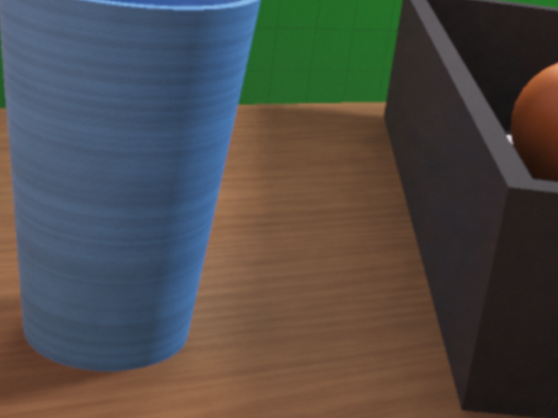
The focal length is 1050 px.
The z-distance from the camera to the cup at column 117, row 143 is 28.7 centimeters.
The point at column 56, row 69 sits 28.0 centimeters from the camera.
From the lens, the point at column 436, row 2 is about 56.7 centimeters away.
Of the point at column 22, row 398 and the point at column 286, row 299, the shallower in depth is the point at column 22, row 398.
